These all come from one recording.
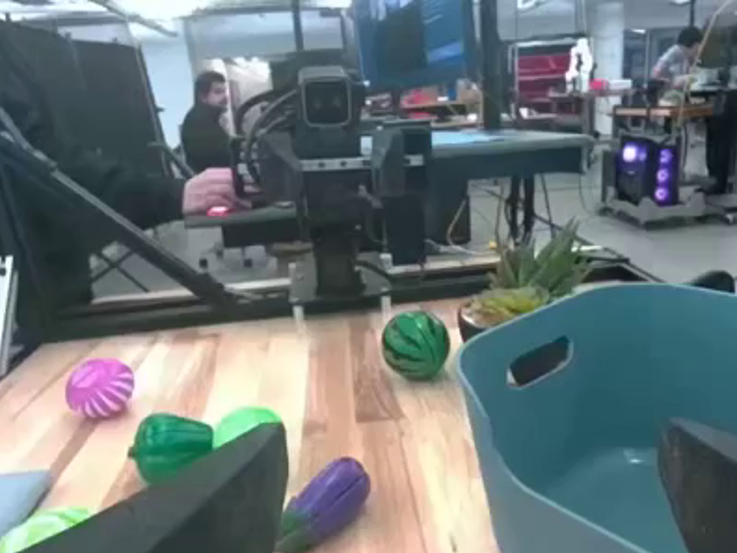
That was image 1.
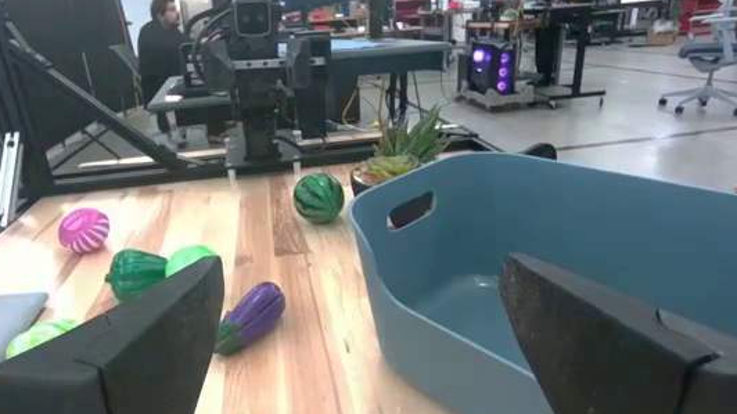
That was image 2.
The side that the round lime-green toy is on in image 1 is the left.
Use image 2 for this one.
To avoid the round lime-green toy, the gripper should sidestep right.
